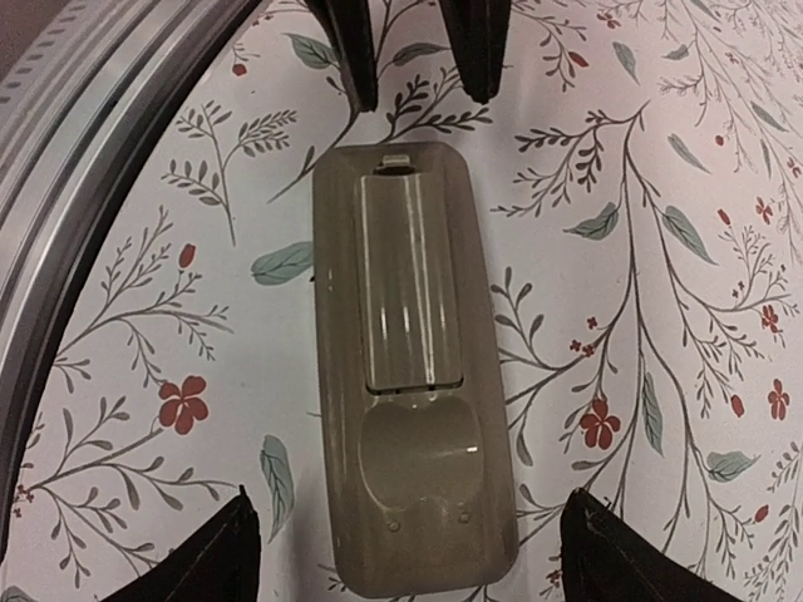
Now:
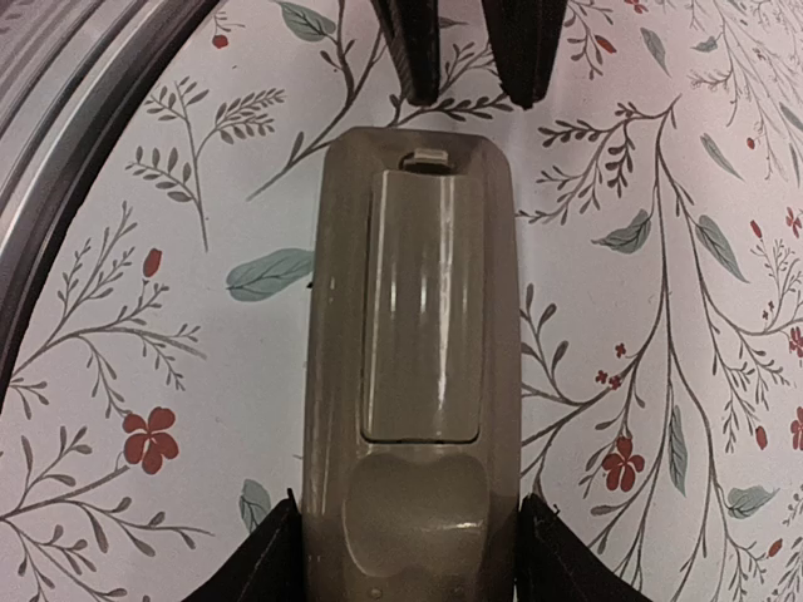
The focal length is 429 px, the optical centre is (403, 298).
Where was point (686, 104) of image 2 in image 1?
[655, 108]
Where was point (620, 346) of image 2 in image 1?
[591, 319]
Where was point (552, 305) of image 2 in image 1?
[528, 284]
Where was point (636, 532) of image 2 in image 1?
[617, 488]
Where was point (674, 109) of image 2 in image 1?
[642, 114]
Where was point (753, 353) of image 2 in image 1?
[724, 327]
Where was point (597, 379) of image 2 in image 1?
[572, 347]
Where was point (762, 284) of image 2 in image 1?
[731, 265]
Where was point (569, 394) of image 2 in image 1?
[546, 360]
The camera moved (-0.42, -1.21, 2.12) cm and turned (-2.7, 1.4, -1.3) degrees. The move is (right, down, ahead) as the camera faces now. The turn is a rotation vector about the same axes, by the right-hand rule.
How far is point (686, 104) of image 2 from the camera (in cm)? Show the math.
Same point in image 1: (655, 108)
Lens distortion: too large to triangulate
Depth by eye ≈ 14.5 cm
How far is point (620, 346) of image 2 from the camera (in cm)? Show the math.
Same point in image 1: (591, 319)
Lens distortion: too large to triangulate
Depth by eye ≈ 11.5 cm
